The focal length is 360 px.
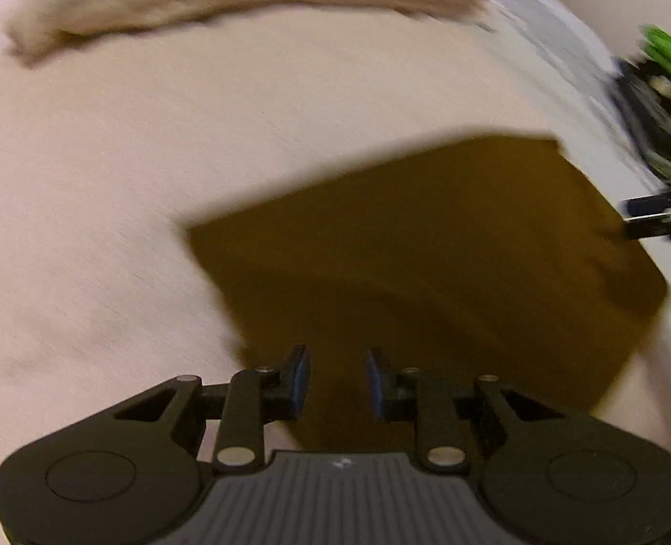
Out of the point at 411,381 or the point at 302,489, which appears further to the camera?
the point at 411,381

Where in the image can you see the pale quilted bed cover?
(110, 202)

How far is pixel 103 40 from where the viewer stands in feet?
0.831

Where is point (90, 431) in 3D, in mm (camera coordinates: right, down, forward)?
(-57, 36, 62)

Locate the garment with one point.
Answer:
(413,261)

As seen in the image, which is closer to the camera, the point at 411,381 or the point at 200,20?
the point at 411,381

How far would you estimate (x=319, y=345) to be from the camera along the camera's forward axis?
0.194 m

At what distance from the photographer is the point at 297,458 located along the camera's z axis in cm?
6.5

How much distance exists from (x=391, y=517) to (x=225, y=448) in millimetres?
36

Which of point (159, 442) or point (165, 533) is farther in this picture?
point (159, 442)

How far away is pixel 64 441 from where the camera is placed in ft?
0.189

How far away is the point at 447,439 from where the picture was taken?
0.220 ft

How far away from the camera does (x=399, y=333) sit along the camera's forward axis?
0.207 metres

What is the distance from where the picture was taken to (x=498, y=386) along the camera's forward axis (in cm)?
8.4

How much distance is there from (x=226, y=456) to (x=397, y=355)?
0.494 feet

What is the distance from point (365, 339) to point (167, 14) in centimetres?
37.9

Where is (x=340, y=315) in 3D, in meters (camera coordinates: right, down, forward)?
(0.003, 0.024, 0.204)

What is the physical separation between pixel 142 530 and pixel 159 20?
41.9cm

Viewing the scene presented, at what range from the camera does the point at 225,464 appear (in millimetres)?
61
